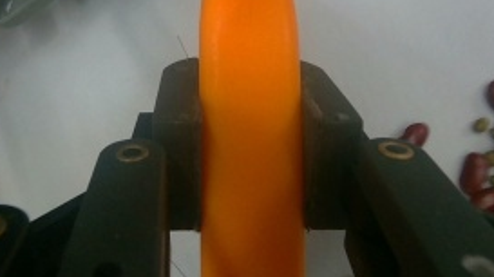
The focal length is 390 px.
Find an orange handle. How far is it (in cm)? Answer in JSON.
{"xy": [252, 232], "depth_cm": 7.3}
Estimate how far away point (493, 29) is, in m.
0.143
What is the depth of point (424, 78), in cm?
14.9
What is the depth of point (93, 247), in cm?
4.9
